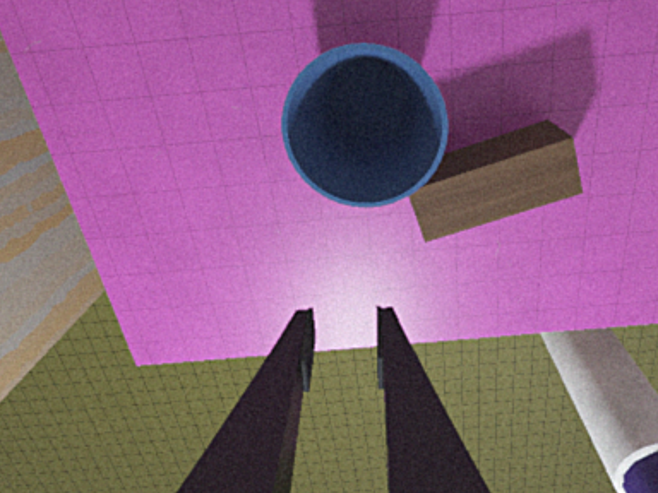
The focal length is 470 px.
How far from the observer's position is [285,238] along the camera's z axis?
0.385 m

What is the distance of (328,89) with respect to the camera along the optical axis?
0.318 m

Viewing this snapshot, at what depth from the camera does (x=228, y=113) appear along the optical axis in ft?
1.120

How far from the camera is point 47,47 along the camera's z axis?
0.333 meters

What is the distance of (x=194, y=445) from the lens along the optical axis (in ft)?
5.211

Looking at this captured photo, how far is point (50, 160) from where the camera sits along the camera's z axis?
21.41 inches

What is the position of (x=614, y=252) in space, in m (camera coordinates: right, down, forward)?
(0.235, 0.005, 0.362)

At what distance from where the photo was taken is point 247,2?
1.002ft

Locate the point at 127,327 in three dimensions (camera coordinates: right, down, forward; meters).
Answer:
(-0.170, 0.069, 0.441)

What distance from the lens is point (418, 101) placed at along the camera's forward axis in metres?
0.284
